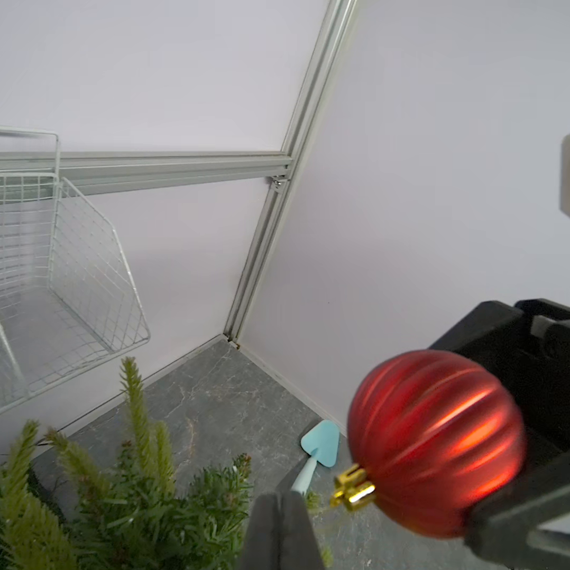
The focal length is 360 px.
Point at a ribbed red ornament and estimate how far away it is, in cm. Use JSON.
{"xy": [437, 439], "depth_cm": 9.8}
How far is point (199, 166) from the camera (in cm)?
47.1
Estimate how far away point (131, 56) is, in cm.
34.5
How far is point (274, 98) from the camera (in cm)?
56.4
